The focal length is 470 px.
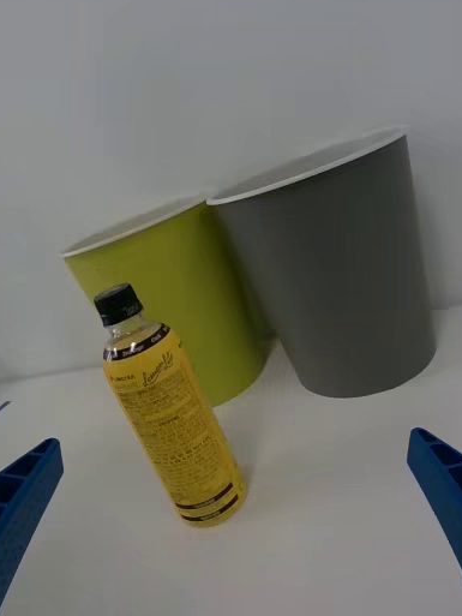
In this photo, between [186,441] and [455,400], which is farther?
[455,400]

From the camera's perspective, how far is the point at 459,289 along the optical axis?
567 mm

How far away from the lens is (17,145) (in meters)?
0.679

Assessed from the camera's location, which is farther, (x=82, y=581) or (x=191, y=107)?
(x=191, y=107)

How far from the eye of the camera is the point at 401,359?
0.459 meters

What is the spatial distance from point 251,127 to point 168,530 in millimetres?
442

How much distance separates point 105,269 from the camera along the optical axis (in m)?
0.491

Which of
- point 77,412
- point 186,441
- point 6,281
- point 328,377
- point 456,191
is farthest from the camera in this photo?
point 6,281

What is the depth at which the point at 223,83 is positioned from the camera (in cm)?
54.7

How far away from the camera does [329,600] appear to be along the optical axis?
0.954 ft

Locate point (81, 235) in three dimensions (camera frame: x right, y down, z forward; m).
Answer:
(-0.228, -0.109, 0.717)

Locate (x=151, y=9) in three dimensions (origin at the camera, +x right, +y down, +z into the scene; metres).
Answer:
(-0.090, -0.340, 0.533)

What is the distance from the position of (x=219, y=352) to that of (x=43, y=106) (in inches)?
16.25

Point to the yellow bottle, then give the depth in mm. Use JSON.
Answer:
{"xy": [172, 424], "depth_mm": 351}

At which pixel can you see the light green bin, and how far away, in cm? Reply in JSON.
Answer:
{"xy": [197, 286], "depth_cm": 51.2}

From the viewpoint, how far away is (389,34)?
18.61 inches

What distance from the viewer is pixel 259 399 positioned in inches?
21.31

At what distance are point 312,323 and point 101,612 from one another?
0.294m

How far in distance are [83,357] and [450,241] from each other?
620 millimetres
